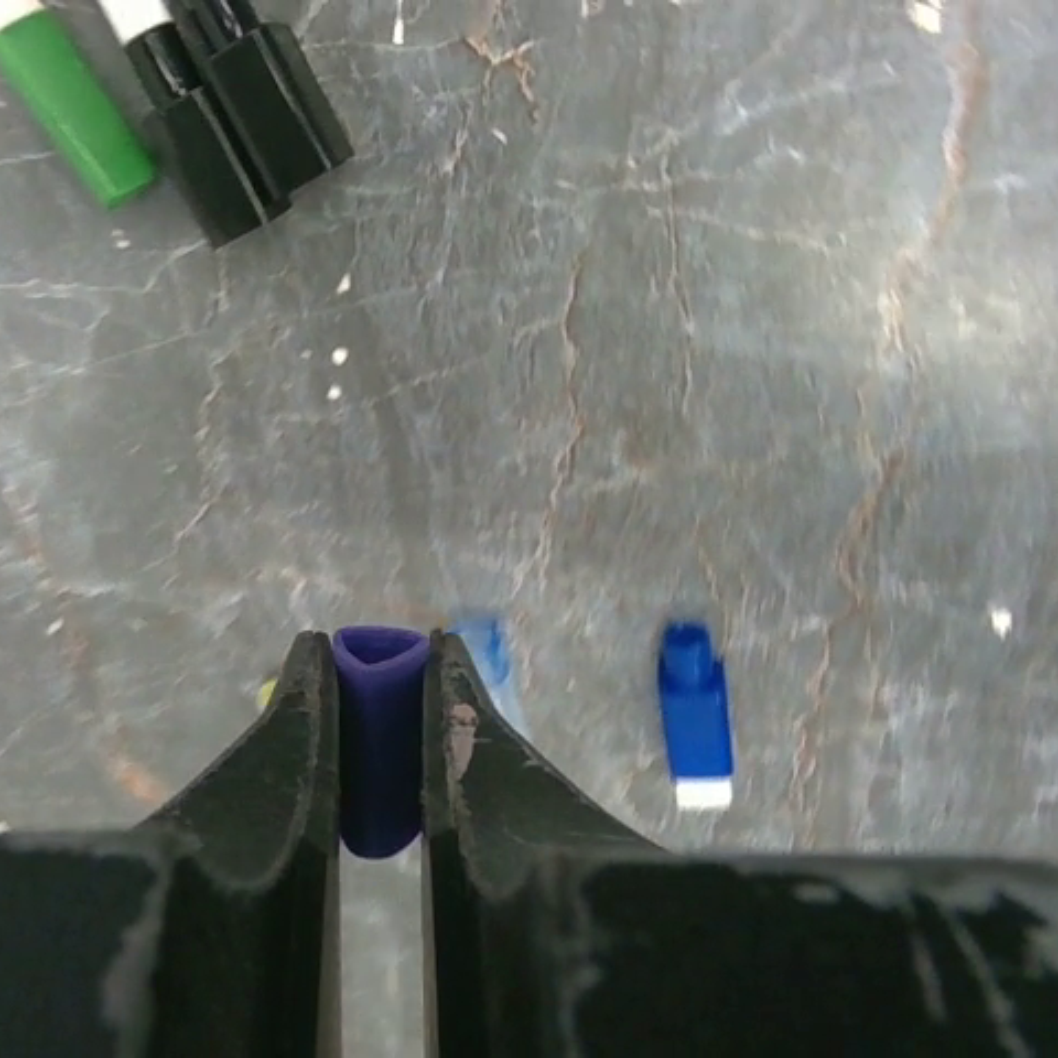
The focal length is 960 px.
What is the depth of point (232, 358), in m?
0.181
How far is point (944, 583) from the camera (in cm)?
17.4
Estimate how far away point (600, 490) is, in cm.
17.9
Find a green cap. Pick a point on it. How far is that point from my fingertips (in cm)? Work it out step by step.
Where the fingertips would meet: at (387, 651), depth: about 14.9 cm
Green cap: at (38, 65), depth: about 15.1 cm
Forward = object depth - fingertip depth = 15.1 - 14.9 = 0.2 cm
Right of the fingertips: about -5.6 cm
Down from the fingertips: about -9.3 cm
Distance = sqrt(forward^2 + right^2 + down^2) = sqrt(0.2^2 + (-5.6)^2 + (-9.3)^2) = 10.9 cm
